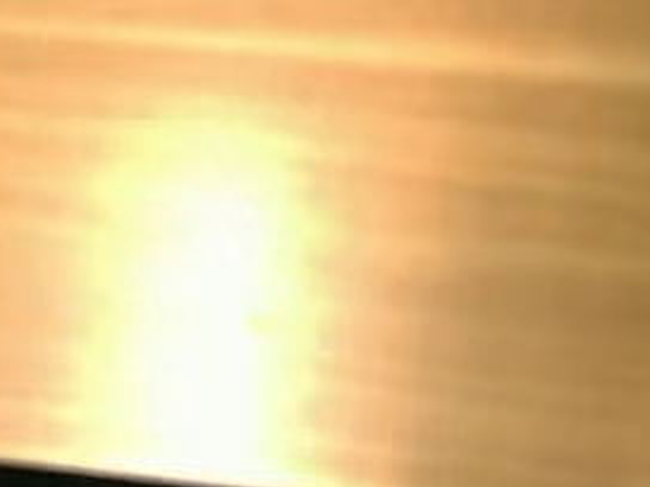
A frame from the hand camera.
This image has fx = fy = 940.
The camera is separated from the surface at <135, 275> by 38.7 centimeters.
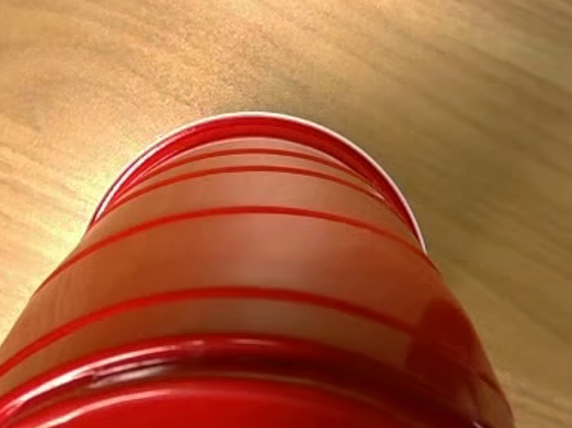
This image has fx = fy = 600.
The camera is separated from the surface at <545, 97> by 18.3 centimeters.
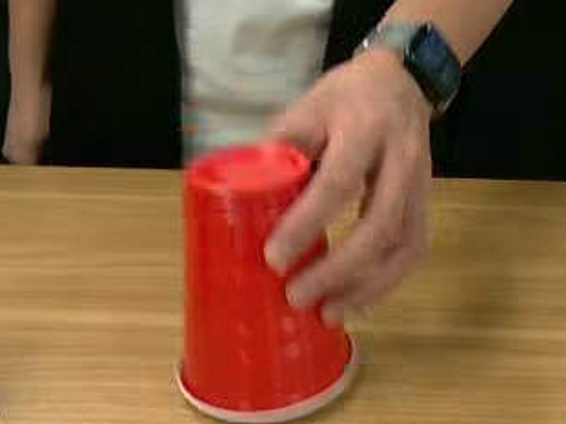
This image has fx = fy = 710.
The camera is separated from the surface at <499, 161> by 88.8 centimeters.
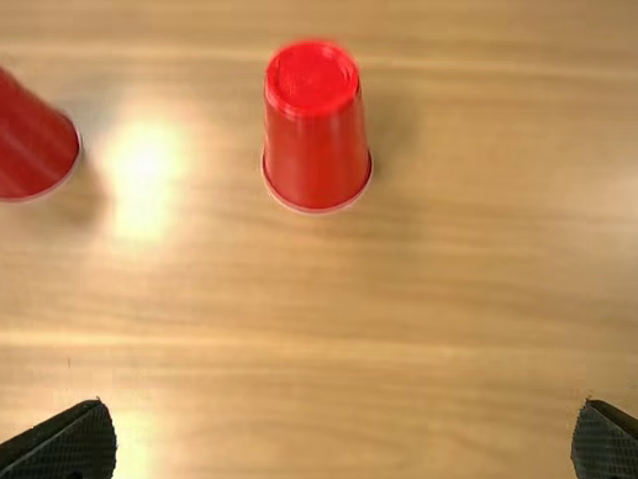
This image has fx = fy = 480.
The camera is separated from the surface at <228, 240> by 39.9 centimeters.
